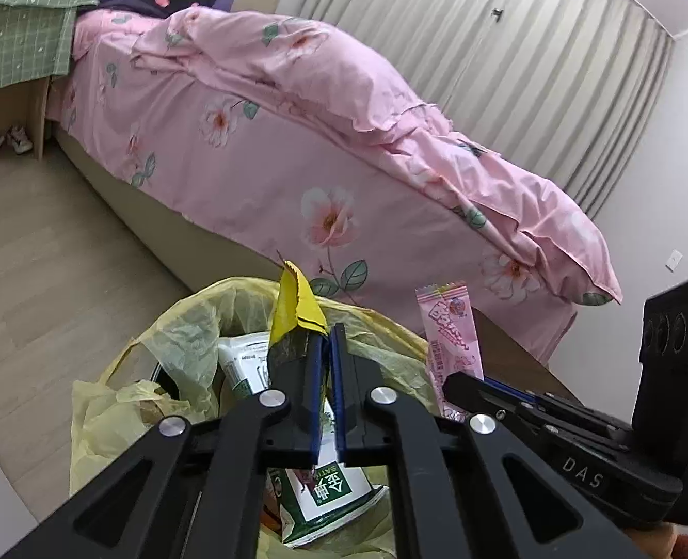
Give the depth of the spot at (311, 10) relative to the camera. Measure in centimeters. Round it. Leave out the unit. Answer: 186
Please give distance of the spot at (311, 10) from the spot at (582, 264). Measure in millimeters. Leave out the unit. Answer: 2658
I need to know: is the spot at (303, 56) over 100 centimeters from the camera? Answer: no
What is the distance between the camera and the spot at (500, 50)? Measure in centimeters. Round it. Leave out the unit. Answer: 156
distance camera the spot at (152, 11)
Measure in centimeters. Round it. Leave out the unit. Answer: 88
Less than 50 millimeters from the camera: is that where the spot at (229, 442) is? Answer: no
